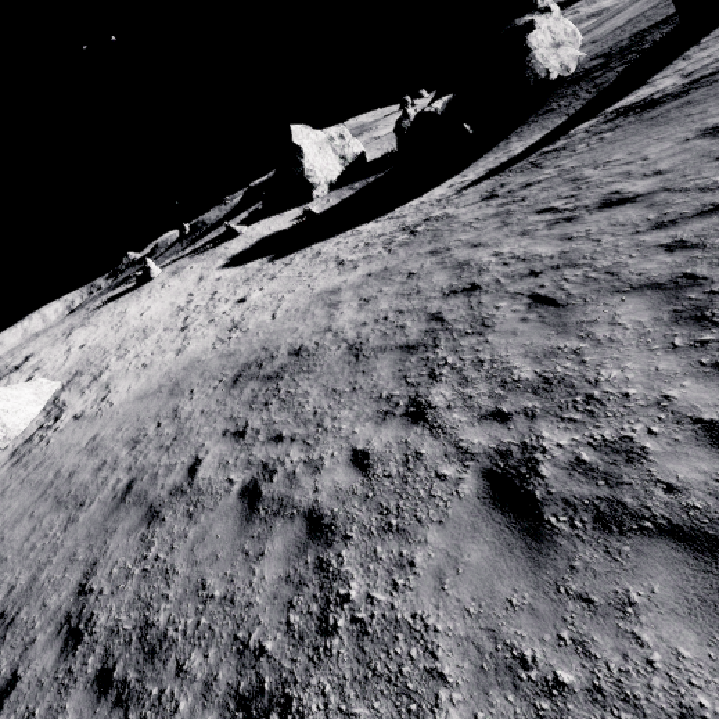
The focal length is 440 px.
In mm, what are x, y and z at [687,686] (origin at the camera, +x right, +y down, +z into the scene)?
(2026, 2026, 2956)

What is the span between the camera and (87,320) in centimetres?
3203

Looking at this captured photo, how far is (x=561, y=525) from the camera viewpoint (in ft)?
13.8

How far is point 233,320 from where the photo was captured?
18974 millimetres

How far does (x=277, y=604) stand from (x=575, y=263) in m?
7.37

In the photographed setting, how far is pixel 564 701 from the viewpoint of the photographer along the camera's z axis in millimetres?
3177

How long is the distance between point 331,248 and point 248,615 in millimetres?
23148

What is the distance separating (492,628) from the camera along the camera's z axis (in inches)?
148

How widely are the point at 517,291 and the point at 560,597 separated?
233 inches

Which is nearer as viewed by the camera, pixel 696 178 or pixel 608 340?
pixel 608 340

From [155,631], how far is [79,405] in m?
14.3

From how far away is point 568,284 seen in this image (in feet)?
25.5

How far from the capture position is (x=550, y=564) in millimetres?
3969

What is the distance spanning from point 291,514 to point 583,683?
390cm

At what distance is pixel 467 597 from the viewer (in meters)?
4.08

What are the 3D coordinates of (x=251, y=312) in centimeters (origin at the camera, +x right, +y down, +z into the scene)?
(-473, -206, 1889)

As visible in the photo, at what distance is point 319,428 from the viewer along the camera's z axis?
308 inches

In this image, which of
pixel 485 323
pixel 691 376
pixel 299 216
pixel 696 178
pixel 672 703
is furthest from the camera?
pixel 299 216

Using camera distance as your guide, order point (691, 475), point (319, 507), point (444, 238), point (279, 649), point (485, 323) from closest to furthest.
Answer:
point (691, 475), point (279, 649), point (319, 507), point (485, 323), point (444, 238)

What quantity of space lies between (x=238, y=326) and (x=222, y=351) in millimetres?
2504

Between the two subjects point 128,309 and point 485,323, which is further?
point 128,309

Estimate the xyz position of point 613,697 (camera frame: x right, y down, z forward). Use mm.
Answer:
(1645, 2207, 3082)

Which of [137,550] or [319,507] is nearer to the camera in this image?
[319,507]
